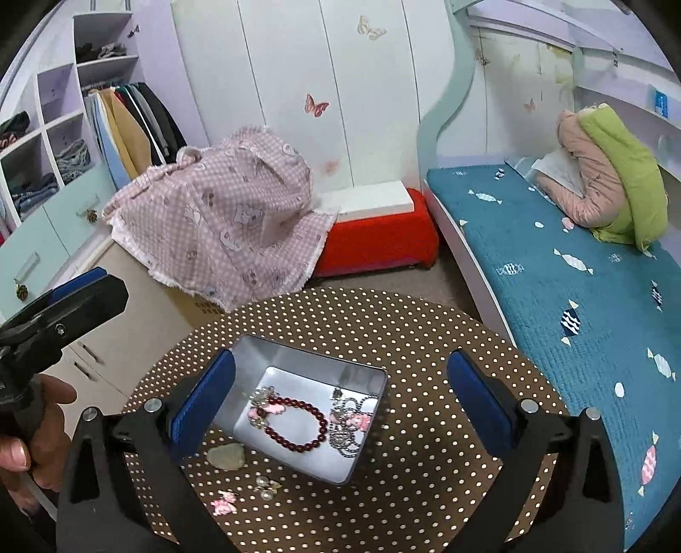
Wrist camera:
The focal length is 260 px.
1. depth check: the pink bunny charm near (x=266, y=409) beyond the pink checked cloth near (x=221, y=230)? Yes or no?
no
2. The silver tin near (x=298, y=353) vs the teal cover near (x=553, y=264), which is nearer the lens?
The silver tin.
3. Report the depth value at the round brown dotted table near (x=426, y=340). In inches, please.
Estimated at 10.6 inches.
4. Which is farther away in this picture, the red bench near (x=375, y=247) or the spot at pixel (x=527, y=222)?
The red bench near (x=375, y=247), I'd say.
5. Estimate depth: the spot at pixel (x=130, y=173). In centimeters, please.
Roughly 77.2 centimeters from the viewpoint.
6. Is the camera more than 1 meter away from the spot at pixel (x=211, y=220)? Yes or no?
no
